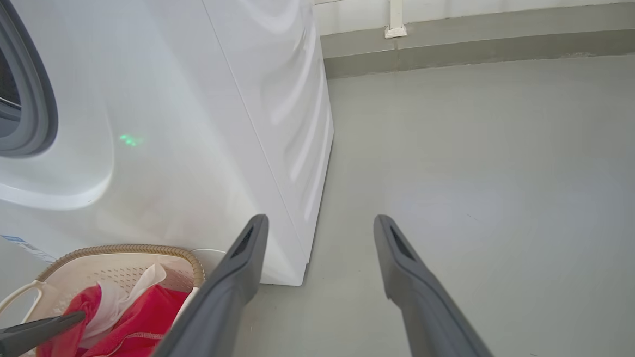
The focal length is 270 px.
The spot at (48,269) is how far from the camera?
approximately 39.1 centimetres
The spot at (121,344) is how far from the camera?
approximately 30.2 centimetres
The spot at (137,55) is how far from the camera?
approximately 18.3 centimetres
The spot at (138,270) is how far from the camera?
approximately 42.7 centimetres
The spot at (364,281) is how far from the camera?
approximately 45.4 centimetres
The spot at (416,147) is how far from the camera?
approximately 68.4 centimetres
